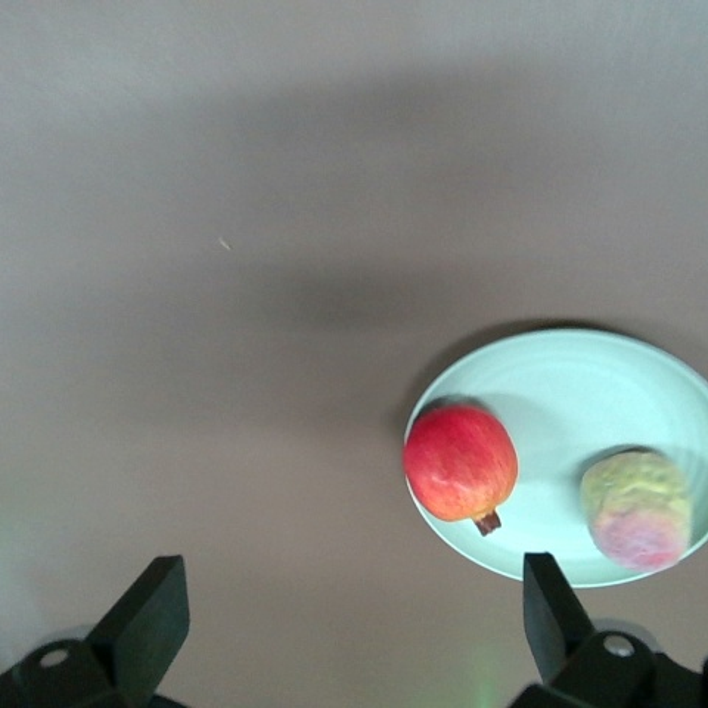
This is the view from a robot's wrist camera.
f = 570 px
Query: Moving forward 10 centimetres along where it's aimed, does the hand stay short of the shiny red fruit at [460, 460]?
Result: yep
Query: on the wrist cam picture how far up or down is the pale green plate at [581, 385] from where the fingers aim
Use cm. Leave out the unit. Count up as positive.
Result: 1.5
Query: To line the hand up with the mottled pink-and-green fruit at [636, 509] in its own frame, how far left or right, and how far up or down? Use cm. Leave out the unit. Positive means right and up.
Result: (16.4, -5.7)
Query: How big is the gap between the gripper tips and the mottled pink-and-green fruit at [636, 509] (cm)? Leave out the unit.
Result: 25.2
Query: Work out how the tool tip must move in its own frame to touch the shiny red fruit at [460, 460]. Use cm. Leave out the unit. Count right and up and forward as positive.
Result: (5.6, -3.1, 19.9)
